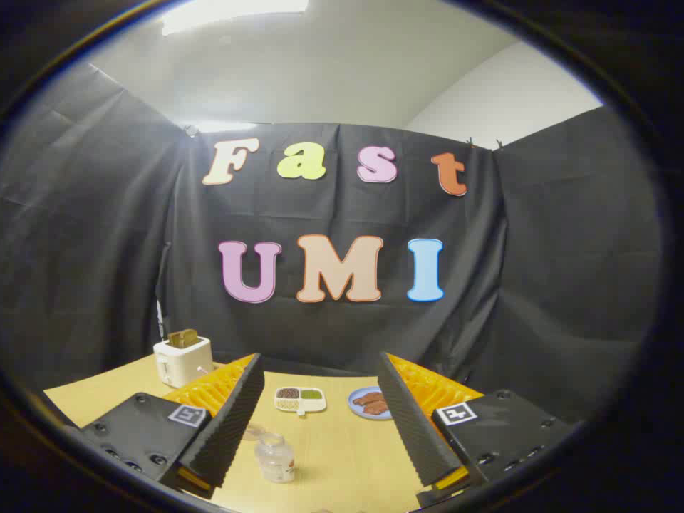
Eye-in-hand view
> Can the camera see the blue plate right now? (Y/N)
Y.
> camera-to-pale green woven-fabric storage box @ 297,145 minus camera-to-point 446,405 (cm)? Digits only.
No pale green woven-fabric storage box in view.
